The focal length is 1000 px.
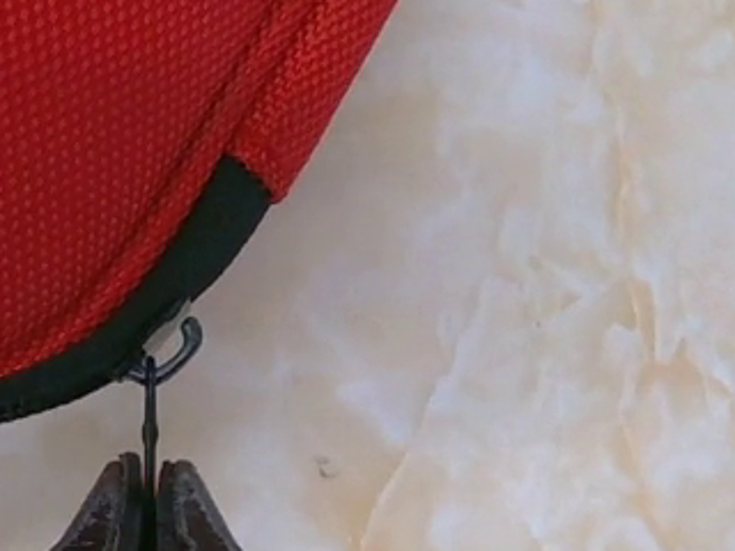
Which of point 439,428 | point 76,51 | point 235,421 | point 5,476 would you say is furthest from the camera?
point 439,428

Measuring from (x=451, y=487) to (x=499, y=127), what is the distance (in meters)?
0.090

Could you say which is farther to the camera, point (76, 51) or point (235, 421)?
point (235, 421)

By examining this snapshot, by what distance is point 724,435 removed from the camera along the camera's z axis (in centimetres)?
30.1

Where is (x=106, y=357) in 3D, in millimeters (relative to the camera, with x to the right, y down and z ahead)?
(-37, 11, 137)

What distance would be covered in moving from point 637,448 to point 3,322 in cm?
20.2

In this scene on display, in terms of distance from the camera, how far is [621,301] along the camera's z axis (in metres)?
0.278

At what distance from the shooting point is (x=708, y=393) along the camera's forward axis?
297mm

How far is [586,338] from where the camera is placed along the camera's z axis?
27.4 cm

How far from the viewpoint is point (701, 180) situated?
287mm

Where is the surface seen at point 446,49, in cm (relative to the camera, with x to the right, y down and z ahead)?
(1.7, -5.3, 24.5)

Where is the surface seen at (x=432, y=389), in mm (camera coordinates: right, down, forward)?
(15, 28, 252)

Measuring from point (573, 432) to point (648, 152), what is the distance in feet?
0.247

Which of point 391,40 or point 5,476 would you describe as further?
point 391,40

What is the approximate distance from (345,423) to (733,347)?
0.401ft

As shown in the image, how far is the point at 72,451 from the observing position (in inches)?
8.18

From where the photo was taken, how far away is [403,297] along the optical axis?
245 millimetres

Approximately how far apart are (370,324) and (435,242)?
26 mm

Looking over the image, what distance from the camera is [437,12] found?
0.243m

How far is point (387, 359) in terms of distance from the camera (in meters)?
0.245

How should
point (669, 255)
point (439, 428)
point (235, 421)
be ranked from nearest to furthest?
1. point (235, 421)
2. point (439, 428)
3. point (669, 255)

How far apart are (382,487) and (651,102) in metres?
0.121

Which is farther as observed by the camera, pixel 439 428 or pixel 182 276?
pixel 439 428
